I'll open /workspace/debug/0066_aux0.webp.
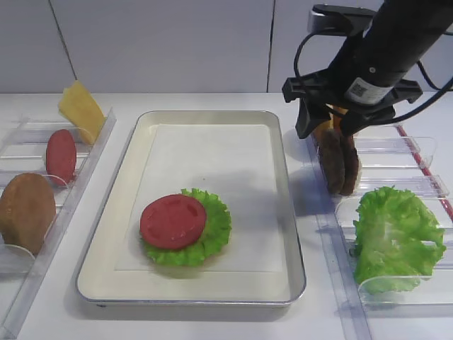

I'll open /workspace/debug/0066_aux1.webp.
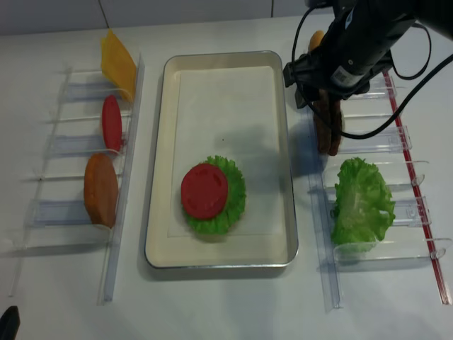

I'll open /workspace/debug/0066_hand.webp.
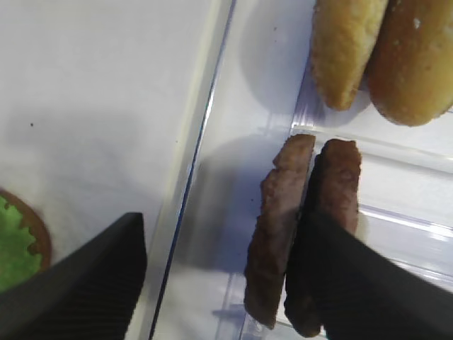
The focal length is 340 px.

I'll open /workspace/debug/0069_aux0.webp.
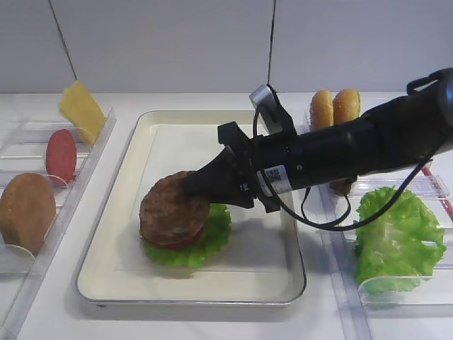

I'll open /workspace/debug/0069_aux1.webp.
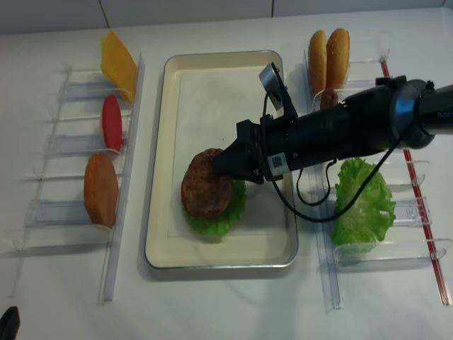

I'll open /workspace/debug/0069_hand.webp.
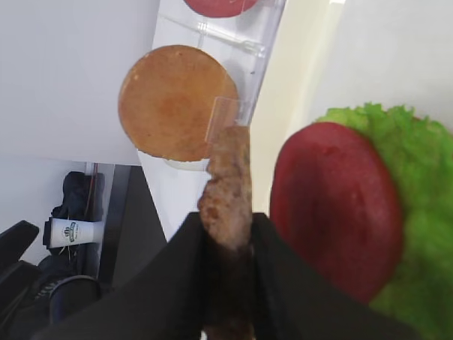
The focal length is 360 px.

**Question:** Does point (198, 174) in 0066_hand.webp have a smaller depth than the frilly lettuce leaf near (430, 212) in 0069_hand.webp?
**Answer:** No

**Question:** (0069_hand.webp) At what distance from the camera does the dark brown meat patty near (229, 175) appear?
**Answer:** Approximately 11 cm

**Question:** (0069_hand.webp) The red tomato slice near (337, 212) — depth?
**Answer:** Approximately 15 cm

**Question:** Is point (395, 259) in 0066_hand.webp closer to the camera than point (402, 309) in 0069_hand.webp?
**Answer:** No

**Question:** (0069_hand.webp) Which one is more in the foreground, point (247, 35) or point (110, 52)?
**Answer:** Point (247, 35)

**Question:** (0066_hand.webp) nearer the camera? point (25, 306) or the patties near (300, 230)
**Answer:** Point (25, 306)

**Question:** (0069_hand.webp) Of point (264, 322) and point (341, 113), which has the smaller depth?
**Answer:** Point (264, 322)

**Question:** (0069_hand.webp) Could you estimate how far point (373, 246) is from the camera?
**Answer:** Approximately 14 cm

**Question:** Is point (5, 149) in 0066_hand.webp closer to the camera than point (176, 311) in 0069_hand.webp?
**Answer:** No

